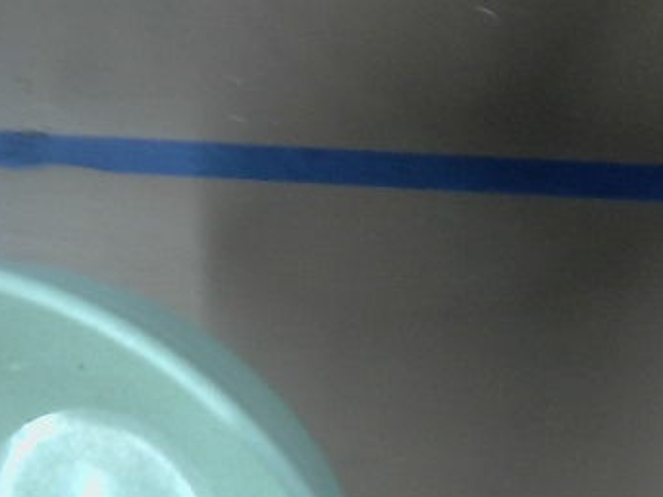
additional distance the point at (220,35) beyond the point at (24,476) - 5.6 cm
